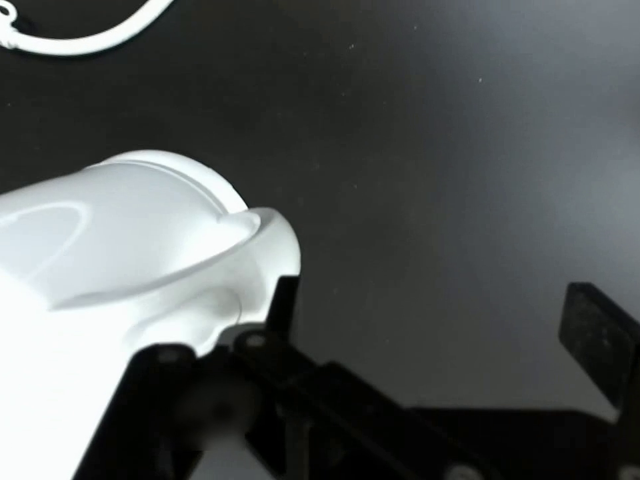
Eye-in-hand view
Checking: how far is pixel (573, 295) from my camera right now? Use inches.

5.9 inches, roughly.

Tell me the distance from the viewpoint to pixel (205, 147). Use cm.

It's roughly 31.4 centimetres from the lens.

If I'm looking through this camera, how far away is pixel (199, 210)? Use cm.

It's about 26.9 centimetres away.

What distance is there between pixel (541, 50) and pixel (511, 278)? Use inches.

Best guess: 5.5 inches.

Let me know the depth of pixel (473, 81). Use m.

Depth: 0.280 metres.

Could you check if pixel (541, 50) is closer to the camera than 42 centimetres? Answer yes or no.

Yes

